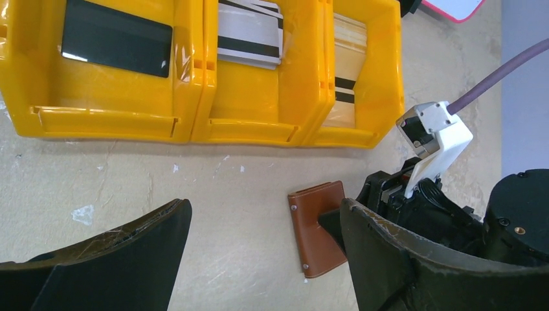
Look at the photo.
### What distance is the card holder at (317, 200) from the robot's fingertips? Answer in a sentence.
The Euclidean distance from the gripper fingertips to the card holder at (317, 200) is 21 cm.

### What distance is the yellow bin at (261, 106) from the robot's fingertips? Answer in a sentence.
The Euclidean distance from the gripper fingertips to the yellow bin at (261, 106) is 20 cm.

